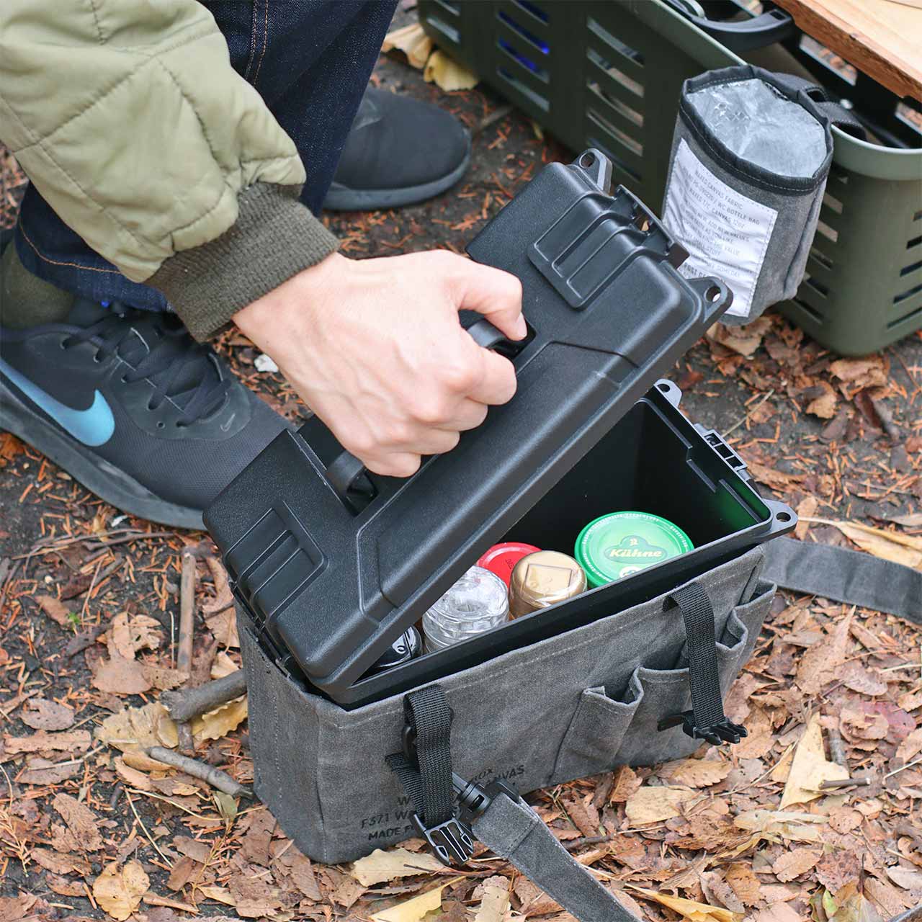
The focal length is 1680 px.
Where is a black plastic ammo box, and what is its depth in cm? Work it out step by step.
Pixel: (510, 464)
Edges: (270, 654), (713, 280)
Size in pixels = sqrt((713 - 270)^2 + (654 - 280)^2) = 580 px
Real size ≈ 29.9 cm
Depth = focal length * real size / size in pixels = 1680 * 29.9 / 580 = 86.6 cm
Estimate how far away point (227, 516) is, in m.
0.918
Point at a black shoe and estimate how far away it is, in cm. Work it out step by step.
Pixel: (397, 155)
Edges: (323, 203), (460, 124)
Size in pixels = sqrt((460 - 323)^2 + (203 - 124)^2) = 158 px
Real size ≈ 13.0 cm
Depth = focal length * real size / size in pixels = 1680 * 13.0 / 158 = 138.2 cm
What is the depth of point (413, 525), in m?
0.859
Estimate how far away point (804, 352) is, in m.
1.292
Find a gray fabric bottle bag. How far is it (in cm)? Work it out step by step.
Pixel: (750, 181)
Edges: (737, 323), (761, 68)
Size in pixels = sqrt((761 - 737)^2 + (323 - 68)^2) = 256 px
Real size ≈ 17.4 cm
Depth = focal length * real size / size in pixels = 1680 * 17.4 / 256 = 114.2 cm
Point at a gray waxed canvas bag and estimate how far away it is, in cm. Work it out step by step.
Pixel: (503, 728)
Edges: (263, 799), (750, 655)
Size in pixels = sqrt((750 - 263)^2 + (799 - 655)^2) = 508 px
Real size ≈ 28.7 cm
Depth = focal length * real size / size in pixels = 1680 * 28.7 / 508 = 94.9 cm
